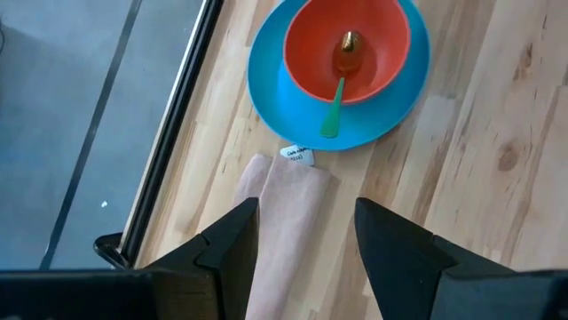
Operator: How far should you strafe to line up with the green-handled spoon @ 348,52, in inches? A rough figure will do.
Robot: Right 3 inches
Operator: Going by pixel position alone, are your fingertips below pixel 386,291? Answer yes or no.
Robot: No
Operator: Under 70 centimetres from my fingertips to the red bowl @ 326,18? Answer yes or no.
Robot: Yes
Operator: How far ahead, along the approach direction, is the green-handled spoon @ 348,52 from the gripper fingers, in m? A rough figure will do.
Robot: 0.32 metres
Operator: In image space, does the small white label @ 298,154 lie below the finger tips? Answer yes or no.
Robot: No
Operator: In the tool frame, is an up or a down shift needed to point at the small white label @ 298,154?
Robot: Down
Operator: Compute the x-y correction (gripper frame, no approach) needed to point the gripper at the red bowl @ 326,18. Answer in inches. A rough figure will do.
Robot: Right 2 inches, then up 4 inches
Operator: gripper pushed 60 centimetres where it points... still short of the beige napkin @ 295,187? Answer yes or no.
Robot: No
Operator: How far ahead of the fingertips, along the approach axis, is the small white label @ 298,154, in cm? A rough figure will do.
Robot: 30 centimetres
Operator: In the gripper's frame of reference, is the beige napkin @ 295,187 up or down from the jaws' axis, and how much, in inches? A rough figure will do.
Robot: Down 5 inches
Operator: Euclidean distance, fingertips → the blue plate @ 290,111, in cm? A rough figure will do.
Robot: 33 centimetres
